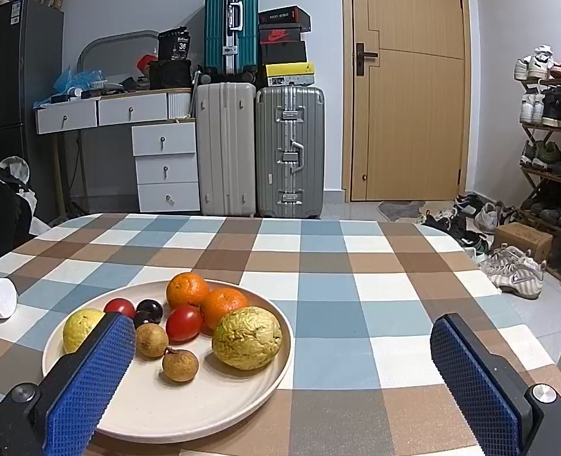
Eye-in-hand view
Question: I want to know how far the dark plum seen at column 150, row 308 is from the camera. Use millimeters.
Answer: approximately 317 millimeters

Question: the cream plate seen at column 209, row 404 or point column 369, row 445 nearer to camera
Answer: point column 369, row 445

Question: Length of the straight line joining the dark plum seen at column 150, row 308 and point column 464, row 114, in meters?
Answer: approximately 2.771 meters

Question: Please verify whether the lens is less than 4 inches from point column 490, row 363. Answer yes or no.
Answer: yes

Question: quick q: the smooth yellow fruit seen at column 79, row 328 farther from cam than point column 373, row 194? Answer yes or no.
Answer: no

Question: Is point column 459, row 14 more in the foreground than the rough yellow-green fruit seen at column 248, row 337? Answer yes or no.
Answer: no

